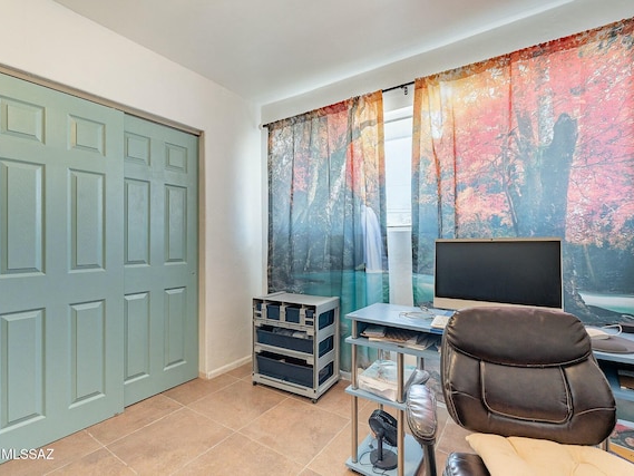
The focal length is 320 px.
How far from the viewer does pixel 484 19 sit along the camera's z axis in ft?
6.69

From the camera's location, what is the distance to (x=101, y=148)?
2133mm

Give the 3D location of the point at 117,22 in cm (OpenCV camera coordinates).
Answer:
(-130, -140, 205)

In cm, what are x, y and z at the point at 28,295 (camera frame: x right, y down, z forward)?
(-167, 34, 182)

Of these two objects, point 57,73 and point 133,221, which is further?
point 133,221

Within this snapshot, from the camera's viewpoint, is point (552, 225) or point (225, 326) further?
point (225, 326)

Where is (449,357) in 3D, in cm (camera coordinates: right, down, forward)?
(53, 48, 128)

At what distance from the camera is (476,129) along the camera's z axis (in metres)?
2.11

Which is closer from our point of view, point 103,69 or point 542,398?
point 542,398

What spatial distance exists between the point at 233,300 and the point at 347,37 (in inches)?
94.0

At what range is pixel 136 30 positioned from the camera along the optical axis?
2.12 metres

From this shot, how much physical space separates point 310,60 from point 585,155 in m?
1.95

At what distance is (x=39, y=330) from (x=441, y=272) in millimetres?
2392

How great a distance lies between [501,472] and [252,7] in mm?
2510

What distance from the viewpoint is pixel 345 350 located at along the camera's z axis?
2749mm

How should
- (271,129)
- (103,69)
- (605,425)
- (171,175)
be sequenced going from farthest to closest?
(271,129), (171,175), (103,69), (605,425)

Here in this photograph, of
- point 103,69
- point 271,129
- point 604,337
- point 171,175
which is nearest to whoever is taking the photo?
point 604,337

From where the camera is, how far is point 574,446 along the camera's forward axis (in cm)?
112

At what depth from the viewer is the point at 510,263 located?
5.42 feet

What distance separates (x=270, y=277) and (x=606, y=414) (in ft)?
8.38

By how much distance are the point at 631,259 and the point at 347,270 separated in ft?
5.67

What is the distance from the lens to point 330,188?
2.79 metres

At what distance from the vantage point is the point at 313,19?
2022 millimetres
